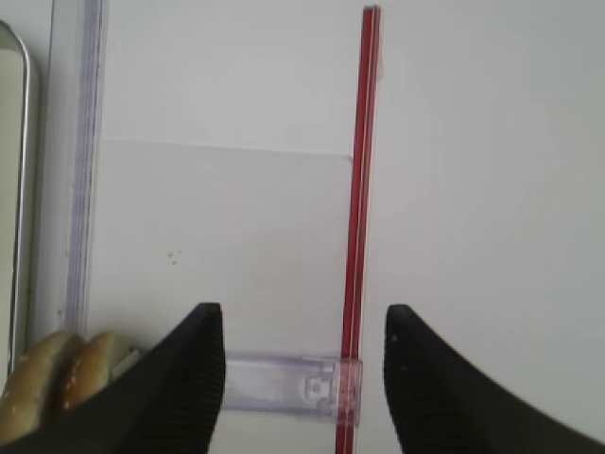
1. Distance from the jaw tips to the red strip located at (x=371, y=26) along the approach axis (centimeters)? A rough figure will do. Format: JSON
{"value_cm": 20}
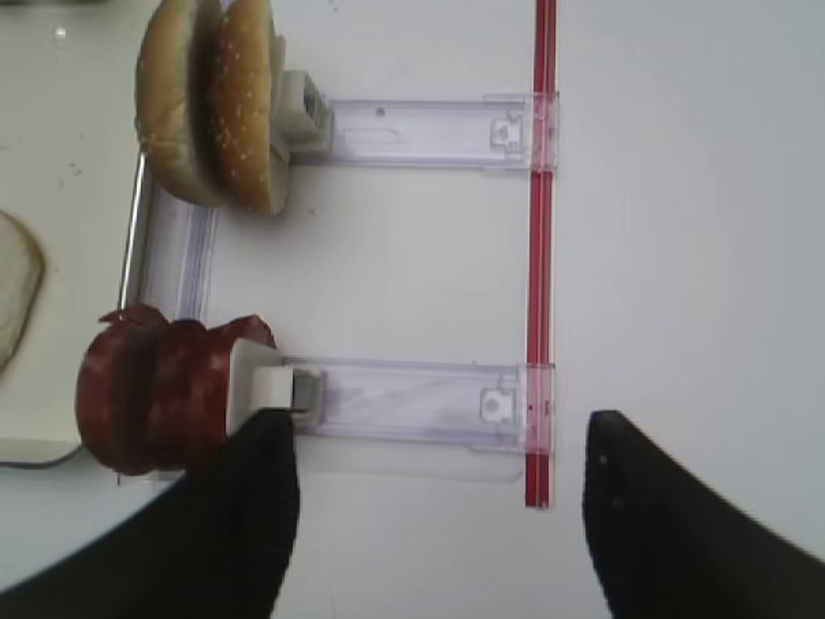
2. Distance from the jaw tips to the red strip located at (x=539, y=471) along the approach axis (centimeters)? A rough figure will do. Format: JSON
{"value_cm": 14}
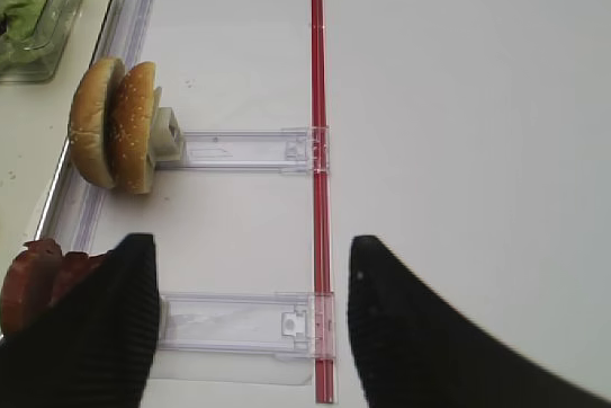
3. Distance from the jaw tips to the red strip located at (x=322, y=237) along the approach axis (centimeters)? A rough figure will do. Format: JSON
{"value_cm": 21}
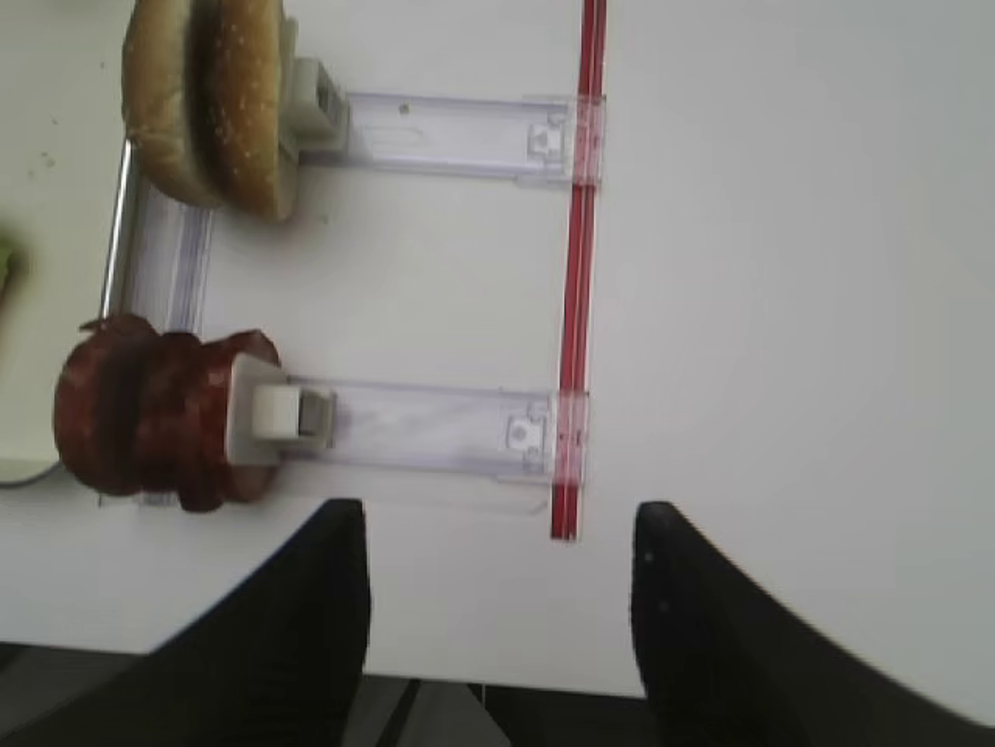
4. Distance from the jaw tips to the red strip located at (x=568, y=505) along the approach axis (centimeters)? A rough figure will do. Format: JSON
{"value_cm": 16}
